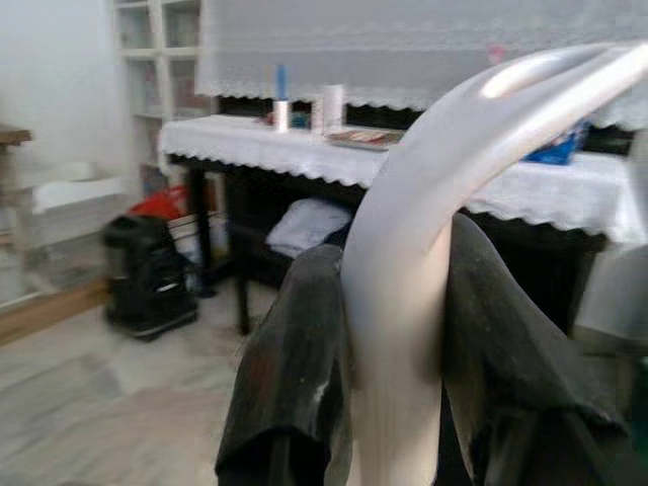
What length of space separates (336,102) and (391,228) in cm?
115.2

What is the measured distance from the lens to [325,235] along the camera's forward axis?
1.183m

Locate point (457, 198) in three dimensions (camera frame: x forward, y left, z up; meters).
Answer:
(0.063, -0.020, 0.006)

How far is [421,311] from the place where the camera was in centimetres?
7.1

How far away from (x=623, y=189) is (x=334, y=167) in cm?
64.5

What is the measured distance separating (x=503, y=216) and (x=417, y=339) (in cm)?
94.4

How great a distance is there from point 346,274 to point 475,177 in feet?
0.090

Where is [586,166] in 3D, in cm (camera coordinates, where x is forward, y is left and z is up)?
(89.0, -56.8, 15.5)

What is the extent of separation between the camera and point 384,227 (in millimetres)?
67

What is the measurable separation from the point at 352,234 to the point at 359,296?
1.1 cm

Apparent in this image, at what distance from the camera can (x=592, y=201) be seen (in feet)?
2.726

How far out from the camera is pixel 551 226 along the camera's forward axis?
889 millimetres

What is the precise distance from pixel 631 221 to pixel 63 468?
135.3cm

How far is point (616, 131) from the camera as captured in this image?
1022 mm

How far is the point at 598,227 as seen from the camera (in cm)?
81.9

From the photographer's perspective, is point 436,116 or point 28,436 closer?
point 436,116

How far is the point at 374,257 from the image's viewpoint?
68 millimetres

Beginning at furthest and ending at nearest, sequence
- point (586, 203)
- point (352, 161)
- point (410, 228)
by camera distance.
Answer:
point (352, 161)
point (586, 203)
point (410, 228)

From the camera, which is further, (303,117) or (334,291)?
(303,117)

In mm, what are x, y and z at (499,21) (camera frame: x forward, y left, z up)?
(1016, -433, 537)

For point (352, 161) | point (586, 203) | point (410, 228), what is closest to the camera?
point (410, 228)

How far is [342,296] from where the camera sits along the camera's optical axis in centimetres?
7.4
